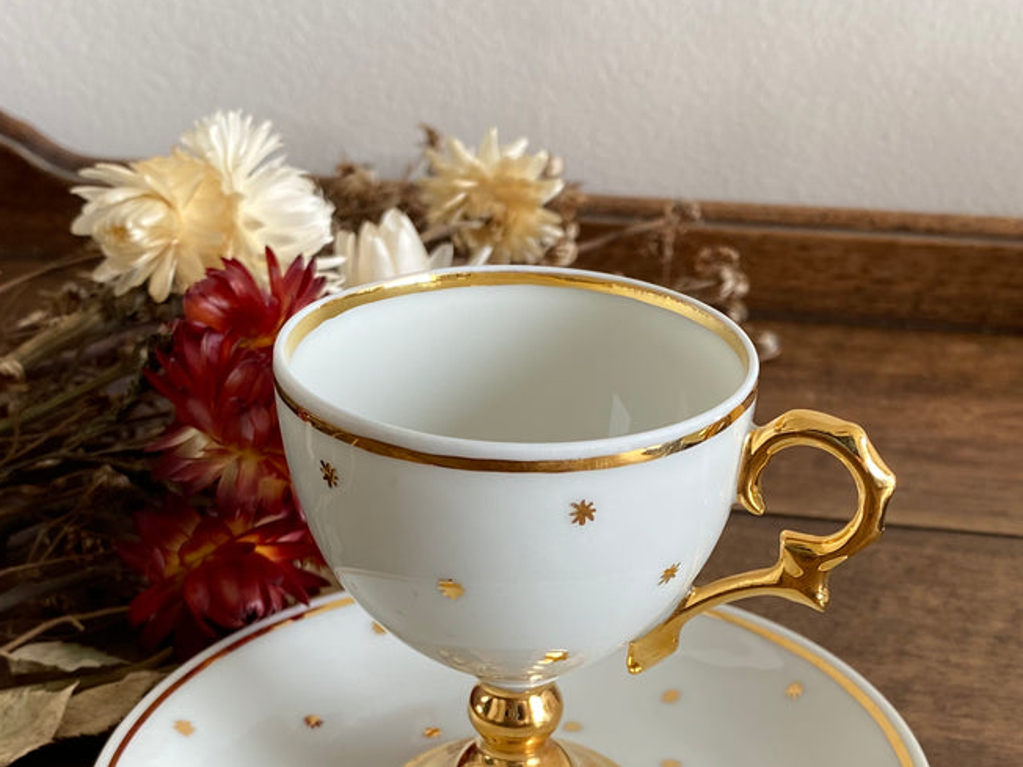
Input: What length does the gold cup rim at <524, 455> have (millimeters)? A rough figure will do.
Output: around 62 millimetres
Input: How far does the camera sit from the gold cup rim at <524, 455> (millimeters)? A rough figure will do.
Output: around 277 millimetres
